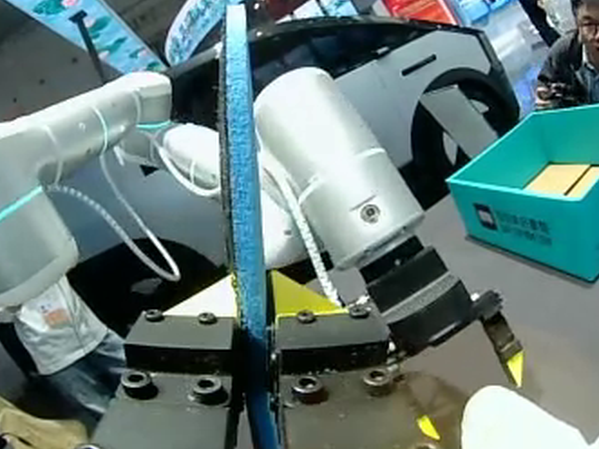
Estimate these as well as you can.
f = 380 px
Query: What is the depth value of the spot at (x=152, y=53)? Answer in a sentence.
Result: I'd estimate 19.5 feet.
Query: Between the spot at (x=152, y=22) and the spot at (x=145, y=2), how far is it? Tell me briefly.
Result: roughly 1.3 feet
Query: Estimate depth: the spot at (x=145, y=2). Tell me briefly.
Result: Close to 18.2 feet.
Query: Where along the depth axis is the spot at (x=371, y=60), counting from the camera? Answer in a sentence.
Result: That's 8.4 feet.
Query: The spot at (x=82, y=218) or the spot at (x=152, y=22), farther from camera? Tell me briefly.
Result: Probably the spot at (x=152, y=22).
